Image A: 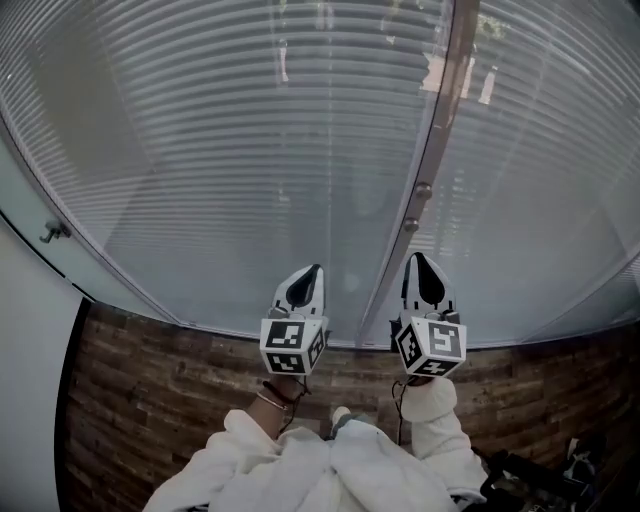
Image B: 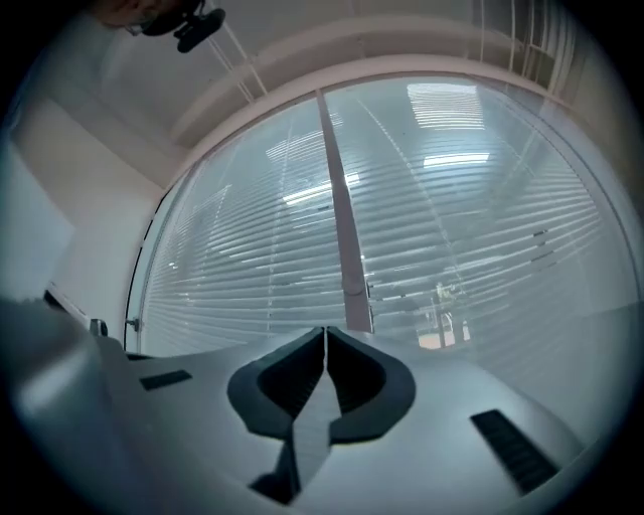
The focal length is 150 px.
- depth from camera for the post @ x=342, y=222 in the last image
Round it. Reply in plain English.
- Roughly 0.27 meters.
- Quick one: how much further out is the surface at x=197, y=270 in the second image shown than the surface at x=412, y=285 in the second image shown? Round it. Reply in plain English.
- Something like 0.20 meters.
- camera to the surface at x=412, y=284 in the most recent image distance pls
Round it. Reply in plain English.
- Looks like 0.23 meters.
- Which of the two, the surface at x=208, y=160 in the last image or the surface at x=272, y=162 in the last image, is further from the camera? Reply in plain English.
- The surface at x=208, y=160 in the last image sits farther back.
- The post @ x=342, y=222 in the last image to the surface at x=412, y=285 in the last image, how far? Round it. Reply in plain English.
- Somewhere around 0.16 meters.
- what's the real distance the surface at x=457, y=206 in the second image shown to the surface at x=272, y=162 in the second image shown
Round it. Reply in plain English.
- My estimate is 0.57 meters.
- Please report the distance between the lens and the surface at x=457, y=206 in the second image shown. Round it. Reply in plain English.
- Roughly 0.24 meters.
